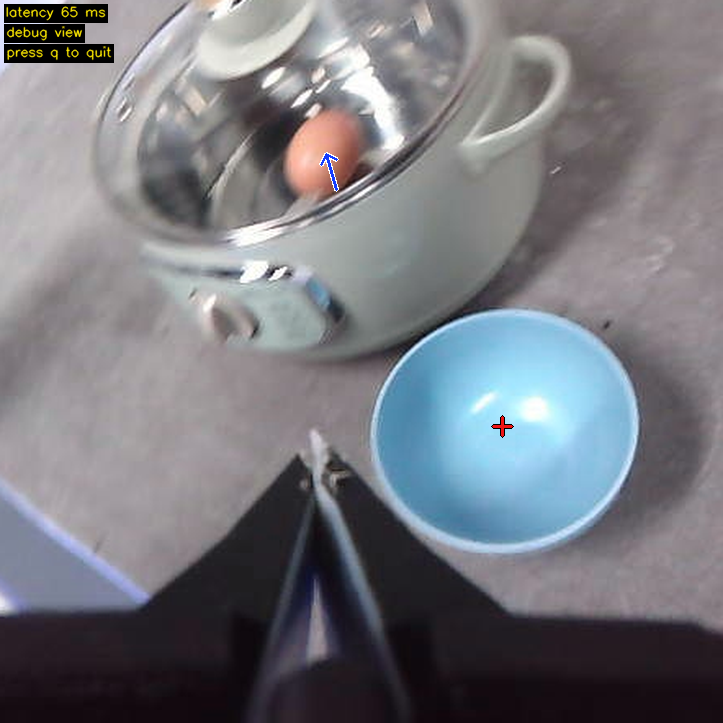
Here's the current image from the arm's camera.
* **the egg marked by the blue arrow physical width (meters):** 0.04
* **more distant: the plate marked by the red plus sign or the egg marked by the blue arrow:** egg
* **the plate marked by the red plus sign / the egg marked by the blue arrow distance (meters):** 0.19
